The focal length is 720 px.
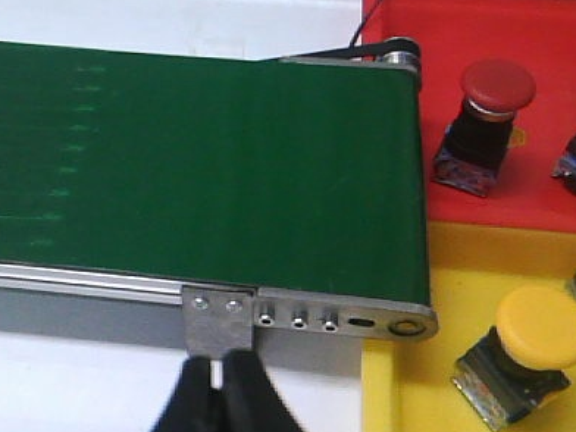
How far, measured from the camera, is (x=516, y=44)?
20.70 inches

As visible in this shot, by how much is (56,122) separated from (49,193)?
4.7cm

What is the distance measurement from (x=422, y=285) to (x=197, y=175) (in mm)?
120

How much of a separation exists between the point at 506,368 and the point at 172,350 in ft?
0.535

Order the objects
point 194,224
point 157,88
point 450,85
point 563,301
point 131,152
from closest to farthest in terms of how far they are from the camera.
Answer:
point 563,301 < point 194,224 < point 131,152 < point 157,88 < point 450,85

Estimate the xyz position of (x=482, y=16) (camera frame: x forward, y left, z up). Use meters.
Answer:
(0.544, -0.141, 0.145)

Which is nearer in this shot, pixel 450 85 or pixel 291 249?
pixel 291 249

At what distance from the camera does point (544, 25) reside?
1.768 feet

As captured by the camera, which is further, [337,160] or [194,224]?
[337,160]

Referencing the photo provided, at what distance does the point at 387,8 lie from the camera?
0.530m

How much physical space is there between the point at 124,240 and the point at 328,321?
0.331 ft

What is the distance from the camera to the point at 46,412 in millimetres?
351

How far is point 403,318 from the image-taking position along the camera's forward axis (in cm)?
31.8

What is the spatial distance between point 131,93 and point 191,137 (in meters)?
0.047

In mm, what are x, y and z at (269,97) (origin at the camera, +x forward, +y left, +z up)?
(389, 10, 64)

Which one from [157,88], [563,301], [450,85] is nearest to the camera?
[563,301]

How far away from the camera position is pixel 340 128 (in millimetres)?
378

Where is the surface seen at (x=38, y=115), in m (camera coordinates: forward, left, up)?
(0.375, 0.133, 0.054)

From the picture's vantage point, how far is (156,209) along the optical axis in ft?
1.122

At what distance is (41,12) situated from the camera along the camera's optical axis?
0.534 meters

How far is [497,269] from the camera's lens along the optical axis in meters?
0.408

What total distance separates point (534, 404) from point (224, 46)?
1.049ft

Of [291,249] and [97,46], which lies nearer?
[291,249]
